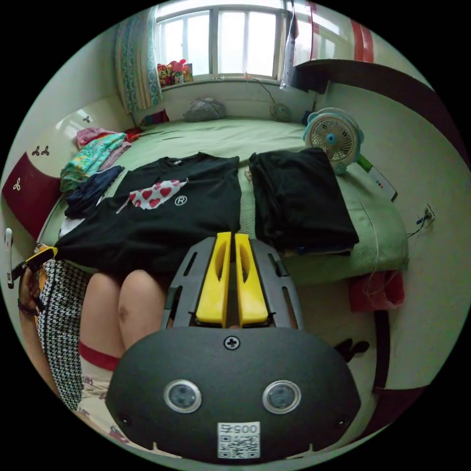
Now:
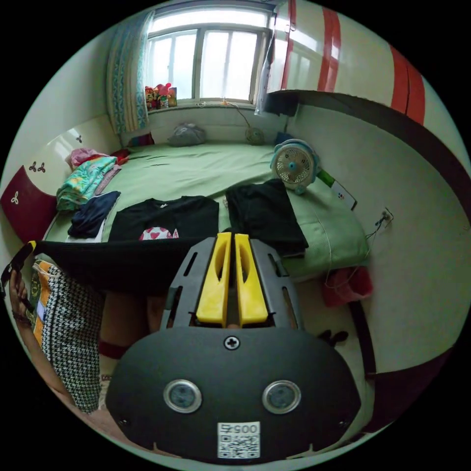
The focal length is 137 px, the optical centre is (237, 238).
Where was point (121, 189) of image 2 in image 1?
[125, 164]
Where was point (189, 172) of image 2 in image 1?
[205, 143]
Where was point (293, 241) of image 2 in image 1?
[343, 232]
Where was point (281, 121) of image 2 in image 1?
[309, 98]
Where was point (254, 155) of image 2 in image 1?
[281, 130]
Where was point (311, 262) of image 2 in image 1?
[357, 261]
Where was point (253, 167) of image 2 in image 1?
[281, 140]
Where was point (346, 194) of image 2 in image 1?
[386, 183]
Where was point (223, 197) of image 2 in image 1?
[245, 168]
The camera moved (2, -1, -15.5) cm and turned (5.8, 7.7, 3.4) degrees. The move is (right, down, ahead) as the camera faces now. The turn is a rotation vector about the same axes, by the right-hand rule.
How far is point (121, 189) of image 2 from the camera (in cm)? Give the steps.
Same point in image 1: (125, 164)
Lens distortion: too large to triangulate
Depth ≈ 68.9 cm
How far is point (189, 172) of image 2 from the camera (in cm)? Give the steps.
Same point in image 1: (205, 143)
Lens distortion: too large to triangulate
Depth ≈ 82.8 cm
